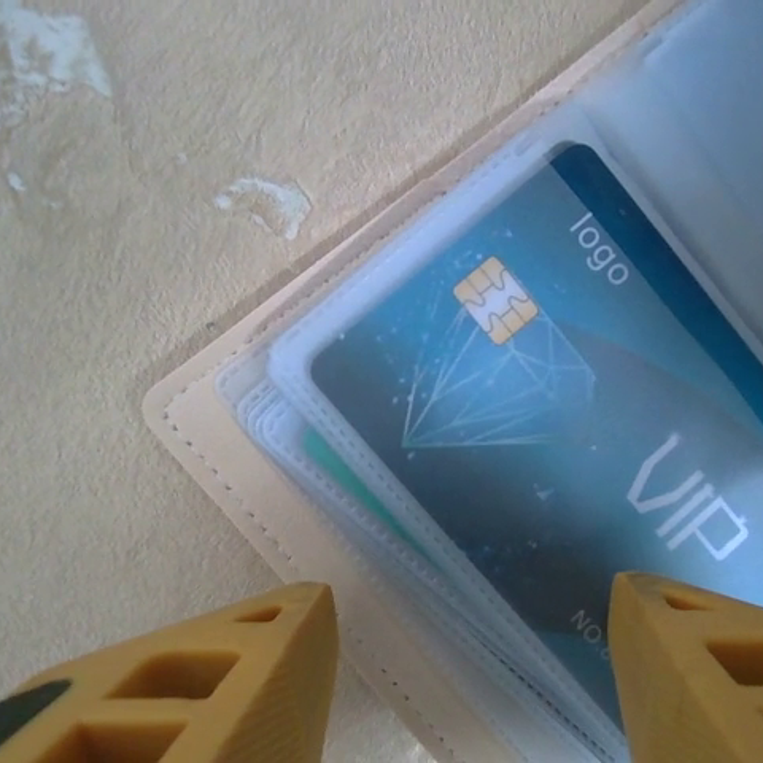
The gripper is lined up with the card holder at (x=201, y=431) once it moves 44 mm left and 19 mm up.
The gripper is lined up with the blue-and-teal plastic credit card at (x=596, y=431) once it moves 21 mm right and 21 mm up.
